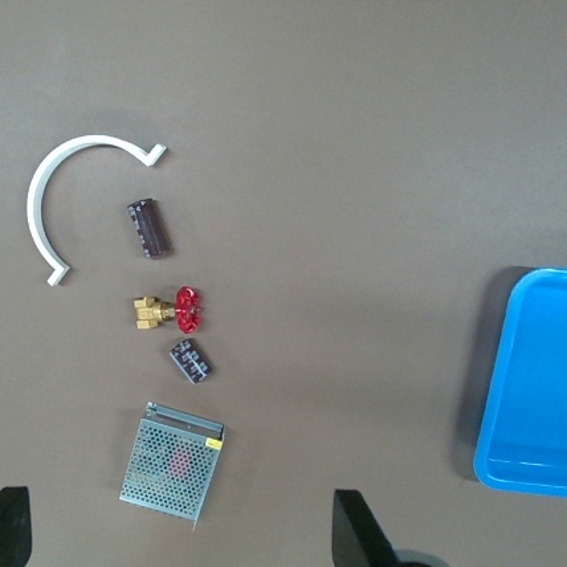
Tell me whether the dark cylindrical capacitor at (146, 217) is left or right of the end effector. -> Left
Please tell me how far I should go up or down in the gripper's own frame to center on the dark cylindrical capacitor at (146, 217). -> Up by 14.2 centimeters
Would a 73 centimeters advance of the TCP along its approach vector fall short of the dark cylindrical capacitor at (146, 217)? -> Nope
